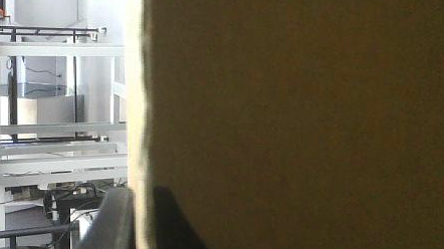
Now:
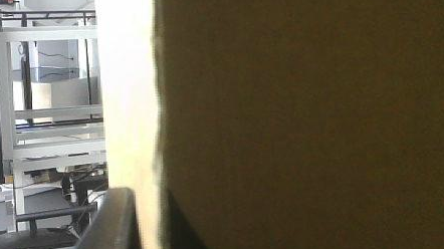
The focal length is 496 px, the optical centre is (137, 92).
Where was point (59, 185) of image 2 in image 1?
[41, 203]
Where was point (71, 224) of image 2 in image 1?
[52, 243]
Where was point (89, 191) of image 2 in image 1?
[72, 209]
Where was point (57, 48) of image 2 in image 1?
[45, 65]
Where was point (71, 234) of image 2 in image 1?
out of view
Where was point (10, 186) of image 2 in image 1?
out of view
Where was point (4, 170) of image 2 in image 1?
out of view
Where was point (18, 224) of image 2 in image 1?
out of view
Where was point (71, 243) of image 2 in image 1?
out of view
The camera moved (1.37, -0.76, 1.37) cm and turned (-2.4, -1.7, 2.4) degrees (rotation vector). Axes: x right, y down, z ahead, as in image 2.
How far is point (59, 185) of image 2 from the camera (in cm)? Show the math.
Same point in image 1: (41, 203)
Lens distortion: small
Corrected for the turn = (41, 203) rotated by (2.4, 1.7, -2.4) degrees = (61, 184)
Disparity in x = 61 - 59 = 2 px, too small to triangulate
Estimated depth ~ 340.5 cm
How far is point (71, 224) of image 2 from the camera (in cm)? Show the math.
Same point in image 1: (52, 243)
Lens distortion: small
Corrected for the turn = (52, 243) rotated by (2.4, 1.7, -2.4) degrees = (74, 223)
Disparity in x = 74 - 71 = 3 px, too small to triangulate
Estimated depth ~ 297.6 cm
